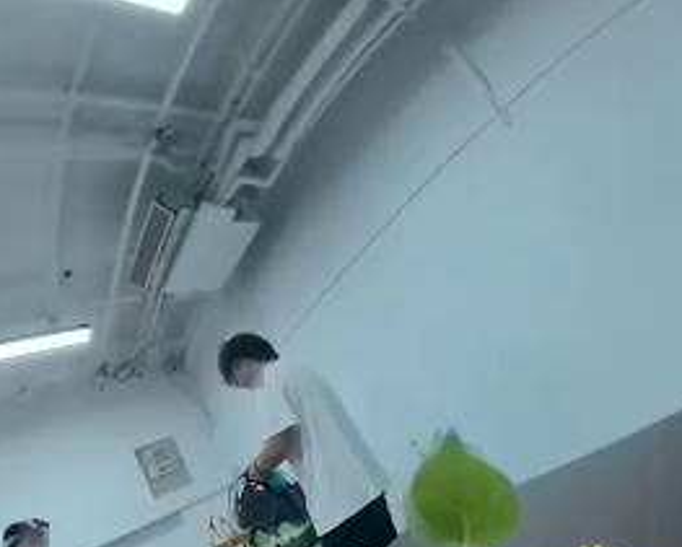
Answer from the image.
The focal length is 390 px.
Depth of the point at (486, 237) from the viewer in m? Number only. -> 1.91
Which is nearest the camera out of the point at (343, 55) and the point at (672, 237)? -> point at (672, 237)
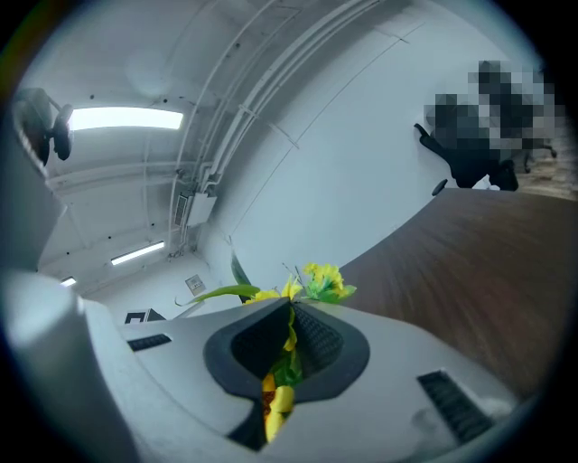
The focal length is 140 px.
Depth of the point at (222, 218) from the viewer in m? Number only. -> 2.96
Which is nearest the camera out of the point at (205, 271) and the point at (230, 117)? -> point at (230, 117)
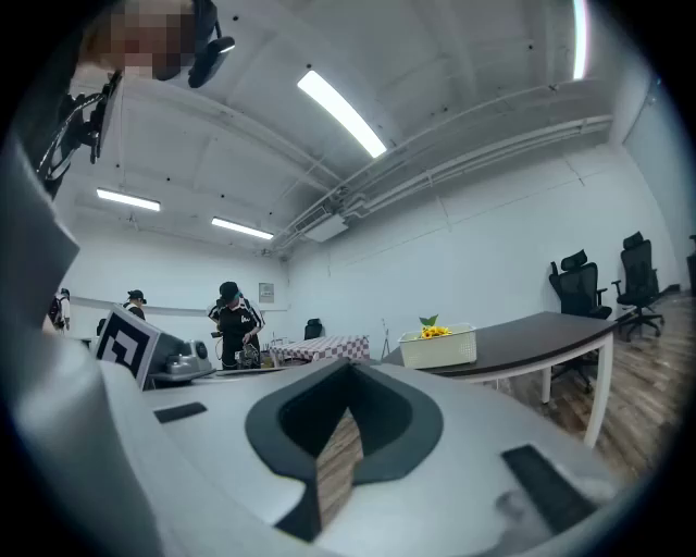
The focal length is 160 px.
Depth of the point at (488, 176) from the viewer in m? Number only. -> 1.85
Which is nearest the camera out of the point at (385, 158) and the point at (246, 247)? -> point at (385, 158)
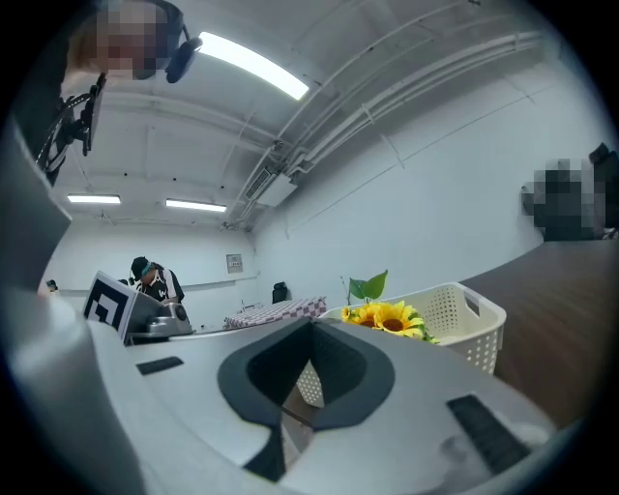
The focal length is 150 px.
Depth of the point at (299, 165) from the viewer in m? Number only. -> 2.31
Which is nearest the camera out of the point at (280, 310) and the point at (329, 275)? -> point at (280, 310)
